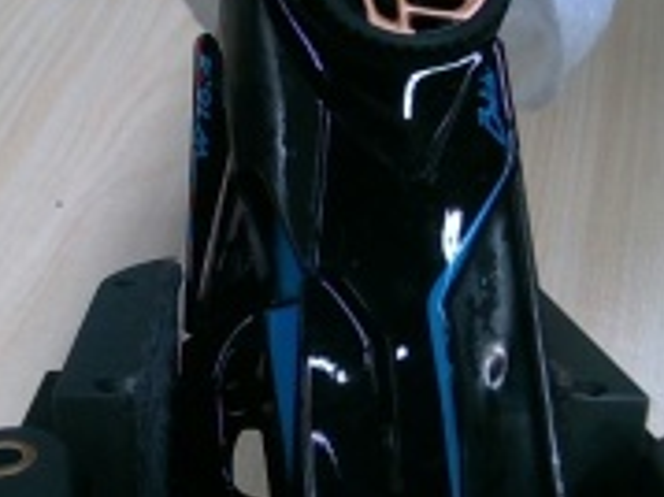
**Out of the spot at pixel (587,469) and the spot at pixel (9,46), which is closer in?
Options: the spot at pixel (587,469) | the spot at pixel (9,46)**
the spot at pixel (587,469)

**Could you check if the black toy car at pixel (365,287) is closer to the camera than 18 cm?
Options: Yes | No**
Yes

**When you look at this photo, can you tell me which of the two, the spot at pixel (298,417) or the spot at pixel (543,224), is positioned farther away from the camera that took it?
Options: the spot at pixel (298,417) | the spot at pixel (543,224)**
the spot at pixel (543,224)

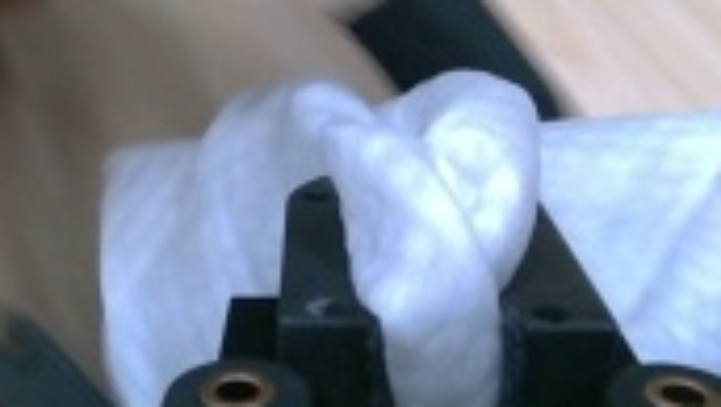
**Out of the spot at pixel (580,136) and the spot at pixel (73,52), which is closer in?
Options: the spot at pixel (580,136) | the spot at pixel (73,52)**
the spot at pixel (580,136)

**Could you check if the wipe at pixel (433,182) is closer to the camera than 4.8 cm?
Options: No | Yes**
No

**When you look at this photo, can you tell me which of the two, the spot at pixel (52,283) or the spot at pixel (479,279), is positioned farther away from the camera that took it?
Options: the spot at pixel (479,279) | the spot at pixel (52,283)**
the spot at pixel (52,283)

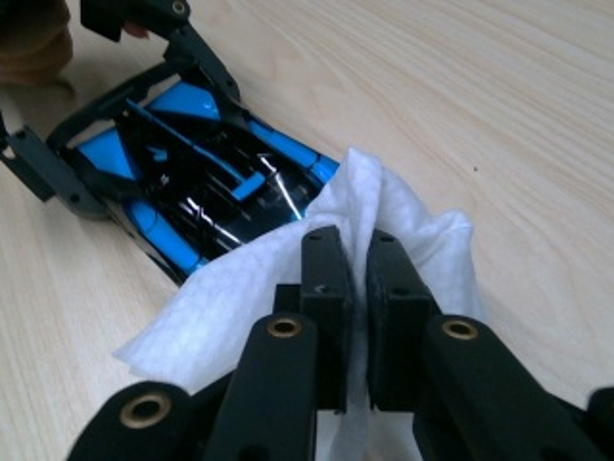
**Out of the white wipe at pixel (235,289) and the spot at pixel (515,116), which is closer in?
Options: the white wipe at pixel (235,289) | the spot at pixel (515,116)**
the white wipe at pixel (235,289)

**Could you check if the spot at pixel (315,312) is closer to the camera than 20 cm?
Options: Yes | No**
Yes

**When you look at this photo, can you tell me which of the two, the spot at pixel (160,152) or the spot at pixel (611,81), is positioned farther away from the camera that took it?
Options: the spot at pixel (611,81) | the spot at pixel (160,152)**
the spot at pixel (611,81)

